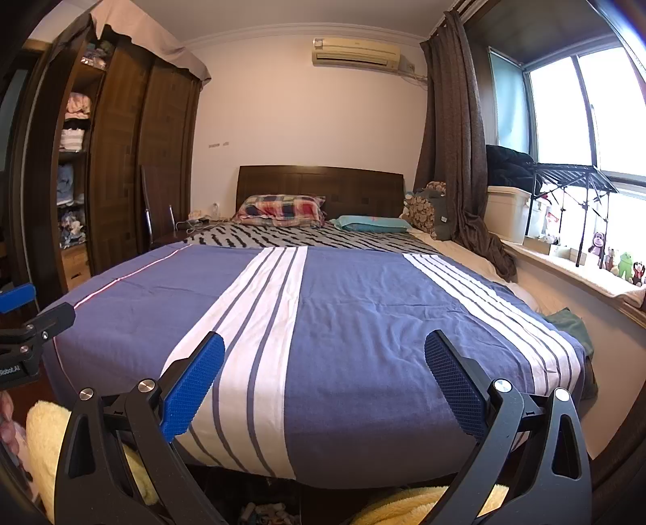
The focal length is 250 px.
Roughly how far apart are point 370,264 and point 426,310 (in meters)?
0.390

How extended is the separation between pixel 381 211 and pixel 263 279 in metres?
1.621

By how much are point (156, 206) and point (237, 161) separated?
2.827 ft

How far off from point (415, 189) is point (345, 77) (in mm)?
1251

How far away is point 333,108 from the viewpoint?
1924 millimetres

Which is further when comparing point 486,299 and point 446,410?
point 486,299

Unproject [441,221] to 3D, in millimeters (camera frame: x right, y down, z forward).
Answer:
(860, -324, 1649)

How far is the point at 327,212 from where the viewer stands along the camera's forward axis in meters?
2.103

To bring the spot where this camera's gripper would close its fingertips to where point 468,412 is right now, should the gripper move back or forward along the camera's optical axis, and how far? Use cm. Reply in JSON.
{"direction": "back", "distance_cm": 6.3}

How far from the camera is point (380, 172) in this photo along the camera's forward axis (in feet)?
6.692

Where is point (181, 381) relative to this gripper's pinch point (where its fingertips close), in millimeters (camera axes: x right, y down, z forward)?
(-51, 4, -58)

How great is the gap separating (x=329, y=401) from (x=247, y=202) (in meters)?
1.742

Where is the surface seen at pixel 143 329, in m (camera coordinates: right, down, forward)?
(-0.361, 0.127, 0.394)

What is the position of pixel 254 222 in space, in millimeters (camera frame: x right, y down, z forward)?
(-492, -315, 1748)

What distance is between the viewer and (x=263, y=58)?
1749mm

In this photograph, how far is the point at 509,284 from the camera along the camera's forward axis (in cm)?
81.5

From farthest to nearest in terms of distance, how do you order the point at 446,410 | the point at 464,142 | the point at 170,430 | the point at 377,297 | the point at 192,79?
the point at 192,79 > the point at 464,142 > the point at 377,297 > the point at 446,410 > the point at 170,430

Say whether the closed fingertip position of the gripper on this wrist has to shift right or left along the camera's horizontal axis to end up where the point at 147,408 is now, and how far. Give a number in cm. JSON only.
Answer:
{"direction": "left", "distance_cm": 5.5}

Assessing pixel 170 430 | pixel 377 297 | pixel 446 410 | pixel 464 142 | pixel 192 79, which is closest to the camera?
pixel 170 430

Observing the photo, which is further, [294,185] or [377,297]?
[294,185]

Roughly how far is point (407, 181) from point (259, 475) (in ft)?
7.536

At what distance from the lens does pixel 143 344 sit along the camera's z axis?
0.349 metres

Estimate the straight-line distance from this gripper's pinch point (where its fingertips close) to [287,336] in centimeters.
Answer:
31.9

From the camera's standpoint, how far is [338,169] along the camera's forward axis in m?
2.039

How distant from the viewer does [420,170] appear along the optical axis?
202.6 centimetres

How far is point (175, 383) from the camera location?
0.069 metres

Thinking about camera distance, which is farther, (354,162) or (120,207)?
(354,162)
